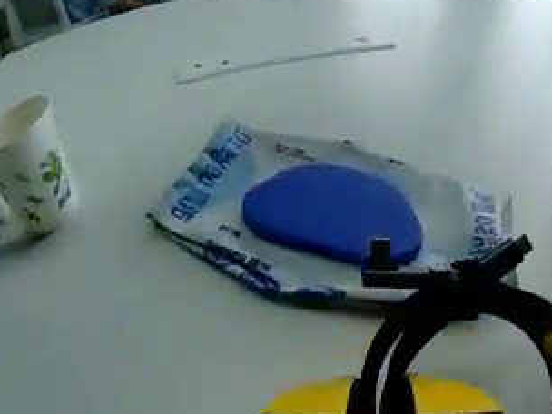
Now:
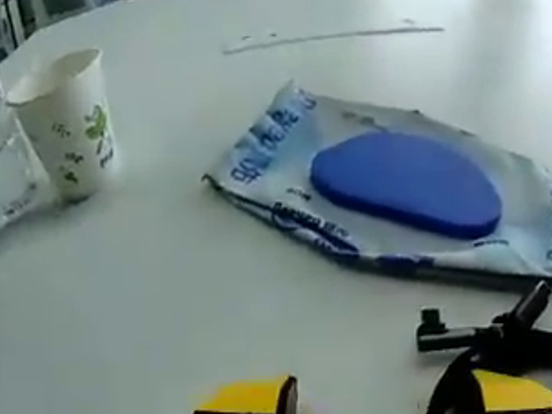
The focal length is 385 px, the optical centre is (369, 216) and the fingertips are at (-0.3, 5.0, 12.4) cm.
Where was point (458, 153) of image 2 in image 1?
[383, 182]
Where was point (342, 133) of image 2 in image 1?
[274, 167]
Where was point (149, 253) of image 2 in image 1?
[102, 287]
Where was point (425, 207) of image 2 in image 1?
[345, 240]
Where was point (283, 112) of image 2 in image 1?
[219, 149]
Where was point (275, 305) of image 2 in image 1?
[206, 336]
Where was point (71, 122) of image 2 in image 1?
[28, 169]
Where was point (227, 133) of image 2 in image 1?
[170, 171]
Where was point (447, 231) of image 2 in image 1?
[364, 263]
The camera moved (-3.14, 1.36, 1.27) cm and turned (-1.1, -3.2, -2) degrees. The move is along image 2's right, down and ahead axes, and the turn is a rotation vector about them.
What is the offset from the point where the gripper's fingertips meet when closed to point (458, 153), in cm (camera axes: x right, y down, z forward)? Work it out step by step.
In image 1: (383, 182)
Lens distortion: small
Corrected for the turn = (383, 182) rotated by (1.1, 3.2, 2) degrees = (406, 175)
Shift in x = 406 − 458 = -52 px
Pixels from centre = 406 − 369 = 37 px
Depth = (focal length × move right − pixels from centre × move ahead) / shift = (385 × (-3.14) − 37 × 1.27) / (-52) = (-1208.9 − 46.99) / (-52) = -1255.89 / (-52) = 24.2 cm
Right of the camera ≈ 5.7 cm
Down from the camera ≈ -4.1 cm
Offset = (right, down, depth) − fingertips = (5.7, -4.1, 24.2) − (-0.3, 5.0, 12.4) = (6.0, -9.1, 11.8) cm
Is that point where the fingertips would close? no
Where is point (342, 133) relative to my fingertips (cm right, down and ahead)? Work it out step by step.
In image 1: (274, 167)
Lens distortion: small
Corrected for the turn = (274, 167) rotated by (1.1, 3.2, 2) degrees = (298, 157)
Shift in x = 298 − 342 = -44 px
Pixels from centre = 298 − 369 = -71 px
Depth = (focal length × move right − pixels from centre × move ahead) / shift = (385 × (-3.14) − (-71) × 1.27) / (-44) = (-1208.9 − (-90.17)) / (-44) = -1118.73 / (-44) = 25.4 cm
Right of the camera ≈ -1.9 cm
Down from the camera ≈ -5.6 cm
Offset = (right, down, depth) − fingertips = (-1.9, -5.6, 25.4) − (-0.3, 5.0, 12.4) = (-1.6, -10.6, 13.0) cm
Is that point where the fingertips would close? no
